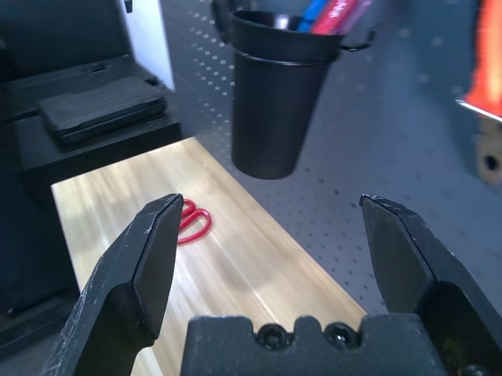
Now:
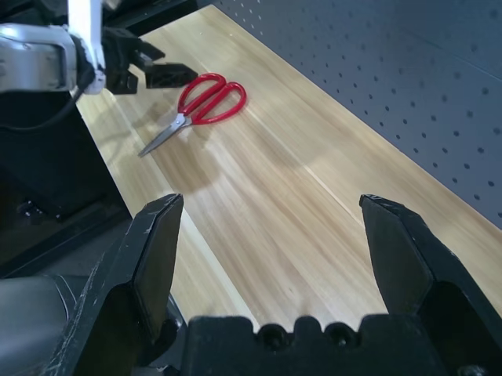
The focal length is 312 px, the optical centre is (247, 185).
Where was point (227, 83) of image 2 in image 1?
[197, 209]
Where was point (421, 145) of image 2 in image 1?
[349, 280]
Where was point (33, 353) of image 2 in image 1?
out of view
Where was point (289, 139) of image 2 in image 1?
[244, 264]
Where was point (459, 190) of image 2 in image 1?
hidden
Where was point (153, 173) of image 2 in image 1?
hidden
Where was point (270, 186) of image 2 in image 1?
[222, 308]
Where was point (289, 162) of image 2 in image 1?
[241, 286]
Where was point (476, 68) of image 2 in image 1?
hidden
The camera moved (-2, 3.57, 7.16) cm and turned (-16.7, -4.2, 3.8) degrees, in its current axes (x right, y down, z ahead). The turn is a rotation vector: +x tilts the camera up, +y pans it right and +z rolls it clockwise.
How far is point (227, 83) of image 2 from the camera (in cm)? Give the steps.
In image 1: (197, 209)
Lens distortion: small
Without the rotation = (197, 209) rotated by (16.7, 4.2, -3.8) degrees = (218, 120)
Parallax in y = 120 - 83 = 37 px
Pixels from centre = 120 - 185 = -65 px
Depth = (focal length * move down - pixels from centre * move ahead) / parallax = (312 * 3.57 - (-65) * 7.16) / 37 = (1113.84 - (-465.4)) / 37 = 1579.24 / 37 = 42.7 cm
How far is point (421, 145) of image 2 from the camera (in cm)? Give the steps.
In image 1: (349, 280)
Lens distortion: small
Without the rotation = (349, 280) rotated by (16.7, 4.2, -3.8) degrees = (373, 180)
Parallax in x = 373 - 421 = -48 px
Pixels from centre = 373 - 247 = 126 px
Depth = (focal length * move right - pixels from centre * move ahead) / parallax = (312 * (-2) - 126 * 7.16) / (-48) = (-624 - 902.16) / (-48) = -1526.16 / (-48) = 31.8 cm
